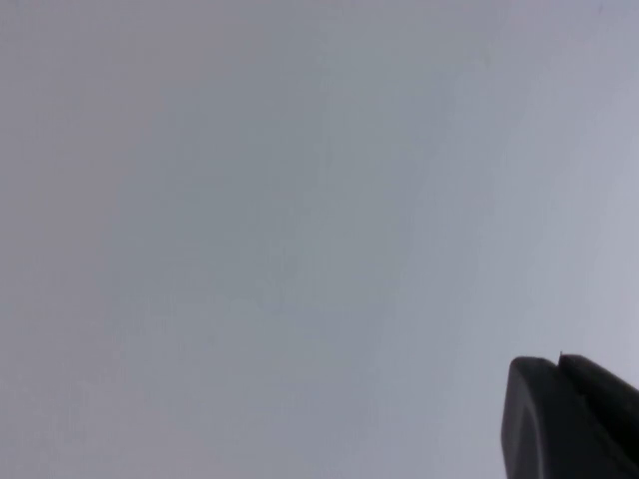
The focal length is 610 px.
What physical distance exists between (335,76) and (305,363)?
18.3 cm

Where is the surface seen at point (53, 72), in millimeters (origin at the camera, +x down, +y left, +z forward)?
(-100, 154, 352)

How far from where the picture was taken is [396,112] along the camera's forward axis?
1.237 feet

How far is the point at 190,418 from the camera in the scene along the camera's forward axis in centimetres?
39.2

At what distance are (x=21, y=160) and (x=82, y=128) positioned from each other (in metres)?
0.040

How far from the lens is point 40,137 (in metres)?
0.356

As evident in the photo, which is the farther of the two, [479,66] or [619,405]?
[479,66]

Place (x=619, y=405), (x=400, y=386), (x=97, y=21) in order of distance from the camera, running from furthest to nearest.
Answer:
(x=400, y=386) > (x=97, y=21) > (x=619, y=405)

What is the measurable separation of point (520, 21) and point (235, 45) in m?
0.175

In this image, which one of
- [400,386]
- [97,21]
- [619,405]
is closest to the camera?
[619,405]

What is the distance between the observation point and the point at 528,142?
0.391 meters

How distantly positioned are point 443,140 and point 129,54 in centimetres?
19.6

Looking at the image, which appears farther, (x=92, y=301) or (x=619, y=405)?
(x=92, y=301)

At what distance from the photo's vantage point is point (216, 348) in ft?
1.269

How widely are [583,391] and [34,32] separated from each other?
35.4cm

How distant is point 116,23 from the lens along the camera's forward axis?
35.2 centimetres

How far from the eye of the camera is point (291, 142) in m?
0.373

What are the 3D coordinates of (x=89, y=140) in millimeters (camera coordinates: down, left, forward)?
(-62, 137, 360)

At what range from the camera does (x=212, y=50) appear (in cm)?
36.0

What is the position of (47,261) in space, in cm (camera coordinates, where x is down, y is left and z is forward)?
(1.0, 16.5, 36.7)

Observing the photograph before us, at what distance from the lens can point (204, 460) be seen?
0.397 metres

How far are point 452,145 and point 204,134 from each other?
0.155 meters
